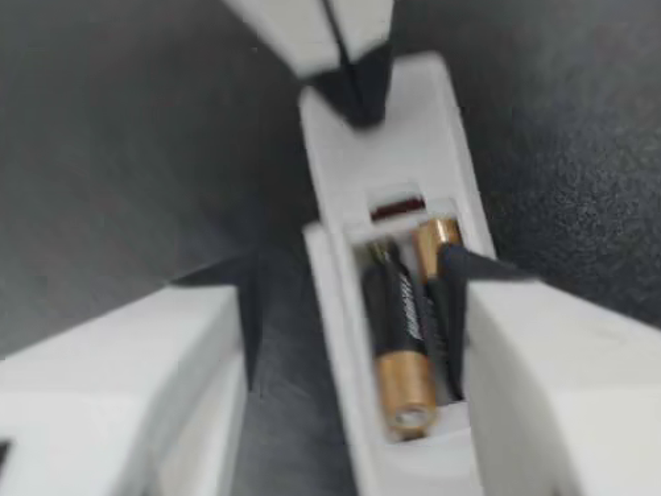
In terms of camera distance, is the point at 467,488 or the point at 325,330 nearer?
the point at 467,488

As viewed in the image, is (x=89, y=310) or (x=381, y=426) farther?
(x=89, y=310)

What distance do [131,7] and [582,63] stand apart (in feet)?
0.52

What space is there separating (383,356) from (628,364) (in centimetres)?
14.8

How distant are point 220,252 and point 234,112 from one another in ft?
0.16

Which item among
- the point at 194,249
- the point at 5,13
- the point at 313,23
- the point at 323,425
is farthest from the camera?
the point at 5,13

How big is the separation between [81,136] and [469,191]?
14.1 cm

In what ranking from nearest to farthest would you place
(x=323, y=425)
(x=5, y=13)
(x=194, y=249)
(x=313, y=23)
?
1. (x=313, y=23)
2. (x=323, y=425)
3. (x=194, y=249)
4. (x=5, y=13)

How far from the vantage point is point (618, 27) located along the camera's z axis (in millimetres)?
262

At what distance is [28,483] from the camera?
59 mm

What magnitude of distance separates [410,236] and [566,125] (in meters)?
0.06

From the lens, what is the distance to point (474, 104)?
26.4cm

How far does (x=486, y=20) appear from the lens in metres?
0.27

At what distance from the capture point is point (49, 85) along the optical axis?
0.30 meters

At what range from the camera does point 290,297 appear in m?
0.26

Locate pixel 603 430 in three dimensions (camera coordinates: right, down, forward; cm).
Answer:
(2.0, 1.3, 6.1)

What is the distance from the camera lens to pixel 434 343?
0.22 meters

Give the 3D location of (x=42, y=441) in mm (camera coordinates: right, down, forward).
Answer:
(-21, 14, 62)

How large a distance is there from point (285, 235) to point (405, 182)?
49 mm

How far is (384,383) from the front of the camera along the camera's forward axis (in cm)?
21.4

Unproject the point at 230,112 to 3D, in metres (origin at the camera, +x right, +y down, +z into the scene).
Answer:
(-0.033, -0.045, 0.282)

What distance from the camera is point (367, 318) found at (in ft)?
0.74
